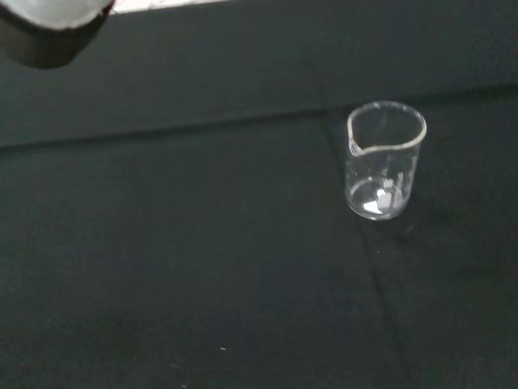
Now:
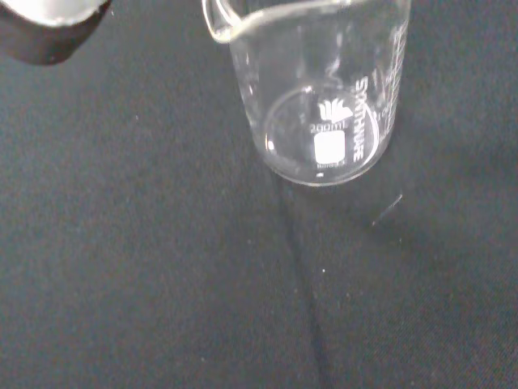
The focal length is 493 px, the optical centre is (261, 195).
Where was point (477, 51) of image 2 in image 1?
[449, 168]
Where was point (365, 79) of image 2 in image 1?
[402, 172]
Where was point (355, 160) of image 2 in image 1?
[393, 207]
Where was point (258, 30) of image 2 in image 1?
[368, 152]
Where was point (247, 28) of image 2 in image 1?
[366, 153]
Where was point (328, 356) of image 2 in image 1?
[380, 283]
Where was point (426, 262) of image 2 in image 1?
[422, 252]
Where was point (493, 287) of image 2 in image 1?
[449, 263]
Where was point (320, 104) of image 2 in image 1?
[384, 180]
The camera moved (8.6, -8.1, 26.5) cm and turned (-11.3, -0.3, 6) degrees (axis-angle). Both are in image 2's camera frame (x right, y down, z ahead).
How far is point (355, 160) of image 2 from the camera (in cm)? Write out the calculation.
Same point in image 1: (393, 207)
Lens distortion: small
Without the rotation = (393, 207) rotated by (11.3, 0.3, -6) degrees = (394, 95)
Parallax in y = 95 - 160 = -65 px
Pixels from centre = 95 - 195 = -100 px
Depth = (focal length × move down - pixels from centre × move ahead) / parallax = (493 × (-8.1) - (-100) × 26.5) / (-65) = (-3993.3 - (-2650)) / (-65) = -1343.3 / (-65) = 20.7 cm
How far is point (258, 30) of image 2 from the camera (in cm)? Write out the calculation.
Same point in image 1: (368, 152)
Lens distortion: small
Without the rotation = (368, 152) rotated by (11.3, 0.3, -6) degrees = (365, 39)
Parallax in x = 365 - 258 = 107 px
Pixels from centre = 365 - 261 = 104 px
Depth = (focal length × move right - pixels from centre × move ahead) / parallax = (493 × 8.6 - 104 × 26.5) / 107 = (4239.8 - 2756) / 107 = 1483.8 / 107 = 13.9 cm
